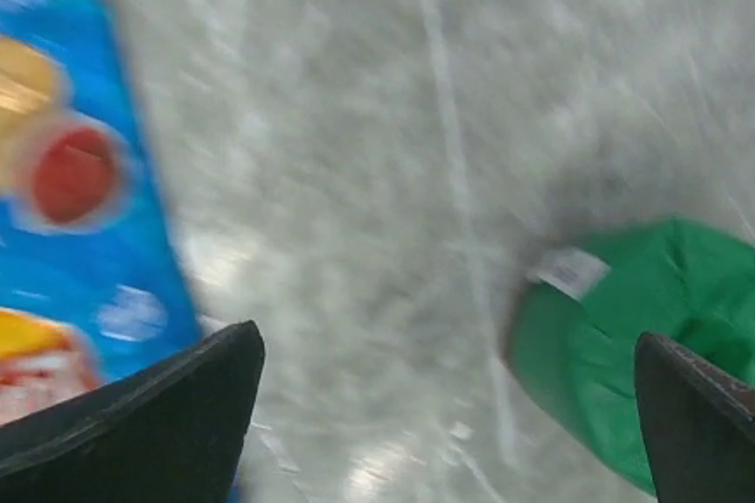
Question: how far ahead of the gripper tips is the blue chip bag located at x=53, y=295 along its axis
(in cm)
Answer: 10.3 centimetres

Question: Check whether the end effector's approach axis comes within 5 centimetres of the dark green paper towel roll located at x=675, y=277. Write 1 for yes and 0 for no.
Answer: 0

Question: To get my fingers lined up with the blue chip bag located at x=53, y=295, which way and how far do I move sideways? (in cm)
Answer: 18.8 centimetres left

Question: How far to go forward till I'm level with the dark green paper towel roll located at x=675, y=277? (in cm)
Answer: 8.5 centimetres

